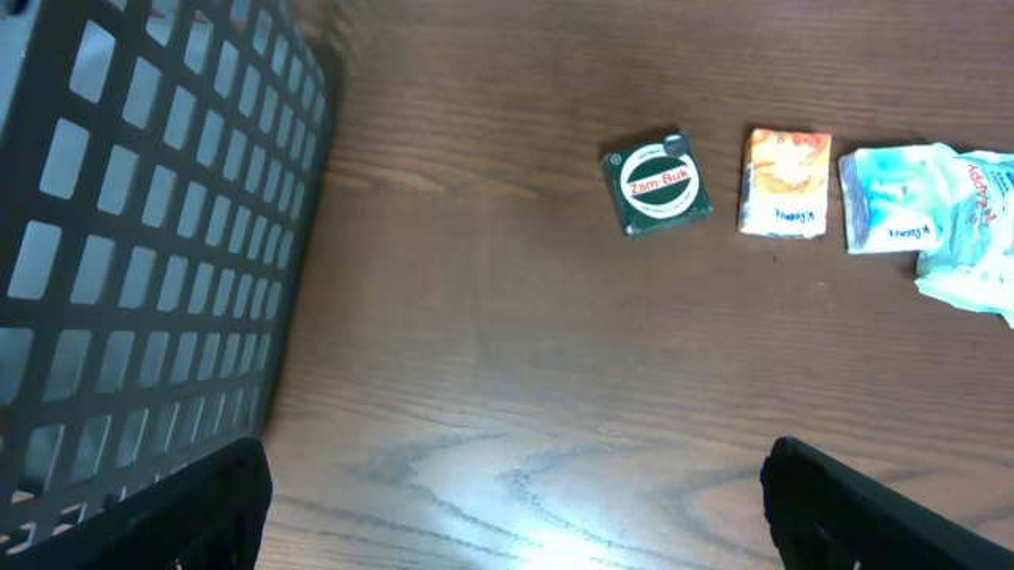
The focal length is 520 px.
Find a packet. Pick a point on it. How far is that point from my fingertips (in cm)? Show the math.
Where the fingertips would meet: at (505, 468), depth ~ 9.5 cm
Packet: at (783, 208), depth ~ 36.2 cm
Forward = object depth - fingertip depth = 36.2 - 9.5 = 26.7 cm
Right of the fingertips ~ 19.4 cm
Down from the fingertips ~ -8.9 cm
Total distance = sqrt(forward**2 + right**2 + down**2) = sqrt(26.7**2 + 19.4**2 + (-8.9)**2) = 34.2 cm
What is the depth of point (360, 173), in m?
0.414
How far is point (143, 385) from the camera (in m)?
0.228
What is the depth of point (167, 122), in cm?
21.3
